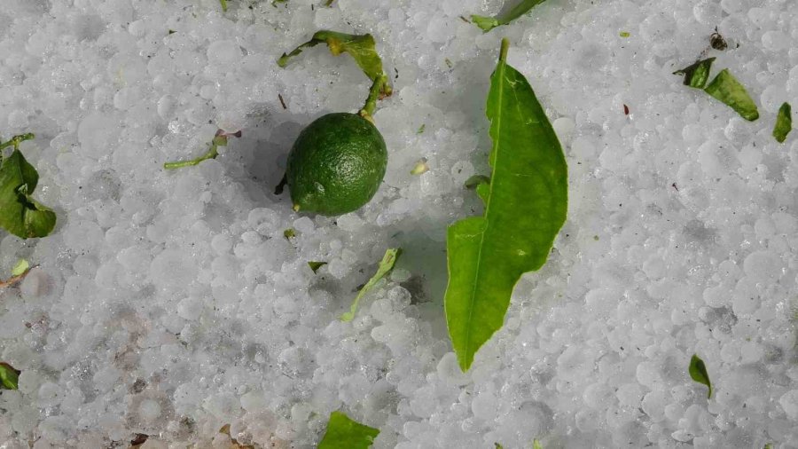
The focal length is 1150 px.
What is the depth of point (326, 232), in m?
0.41
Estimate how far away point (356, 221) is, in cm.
40.8
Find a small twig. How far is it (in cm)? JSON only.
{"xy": [207, 155], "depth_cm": 40.7}
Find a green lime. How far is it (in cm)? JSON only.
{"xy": [336, 164], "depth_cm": 37.1}
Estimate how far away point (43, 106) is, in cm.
41.0
